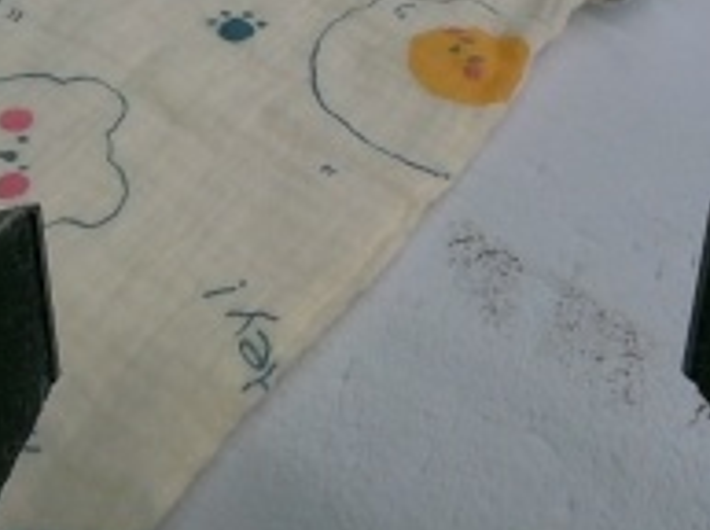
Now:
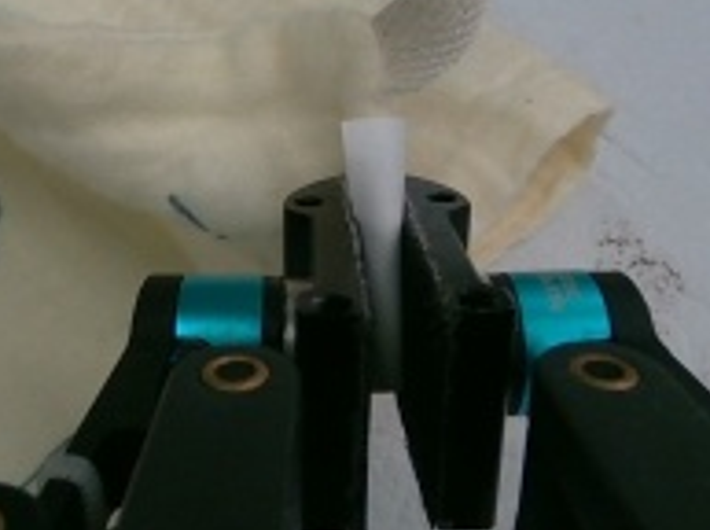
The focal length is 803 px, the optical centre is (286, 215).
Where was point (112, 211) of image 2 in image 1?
hidden
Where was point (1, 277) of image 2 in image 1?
out of view
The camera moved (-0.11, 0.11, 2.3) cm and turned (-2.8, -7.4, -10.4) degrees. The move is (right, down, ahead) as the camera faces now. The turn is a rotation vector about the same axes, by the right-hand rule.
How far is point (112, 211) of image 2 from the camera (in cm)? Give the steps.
Same point in image 1: hidden, so can't triangulate
Depth by eye ≈ 14.3 cm
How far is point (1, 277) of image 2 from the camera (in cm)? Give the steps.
Same point in image 1: out of view, so can't triangulate
Depth by eye ≈ 14.1 cm
